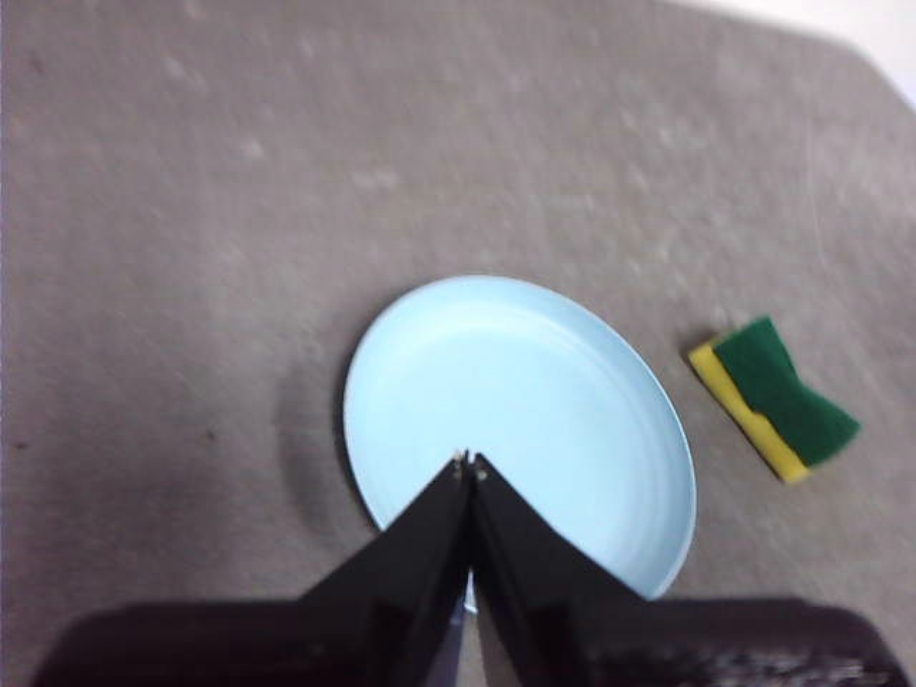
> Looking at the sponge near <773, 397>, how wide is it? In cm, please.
~5.0 centimeters
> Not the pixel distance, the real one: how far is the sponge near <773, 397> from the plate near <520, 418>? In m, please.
~0.184 meters
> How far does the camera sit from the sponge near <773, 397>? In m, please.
~0.436 meters
